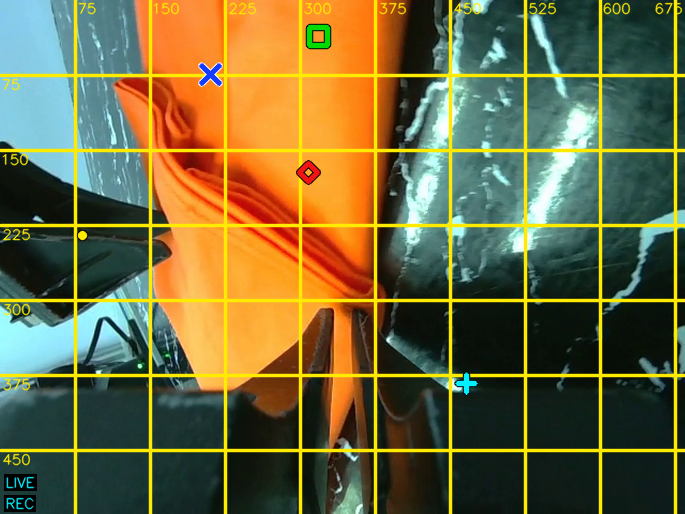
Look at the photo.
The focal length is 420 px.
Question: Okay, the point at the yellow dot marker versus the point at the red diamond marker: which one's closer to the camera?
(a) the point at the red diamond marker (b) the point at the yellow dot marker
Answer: (a) the point at the red diamond marker

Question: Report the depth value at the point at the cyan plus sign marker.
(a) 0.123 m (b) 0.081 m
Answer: (a) 0.123 m

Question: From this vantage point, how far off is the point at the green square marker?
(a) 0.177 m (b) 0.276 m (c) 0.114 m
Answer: (c) 0.114 m

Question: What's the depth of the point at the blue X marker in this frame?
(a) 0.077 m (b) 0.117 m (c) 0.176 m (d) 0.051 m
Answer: (c) 0.176 m

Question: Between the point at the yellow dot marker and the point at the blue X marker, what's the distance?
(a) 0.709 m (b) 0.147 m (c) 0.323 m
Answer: (b) 0.147 m

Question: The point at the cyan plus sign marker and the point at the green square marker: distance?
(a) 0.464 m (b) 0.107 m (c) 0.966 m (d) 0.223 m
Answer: (b) 0.107 m

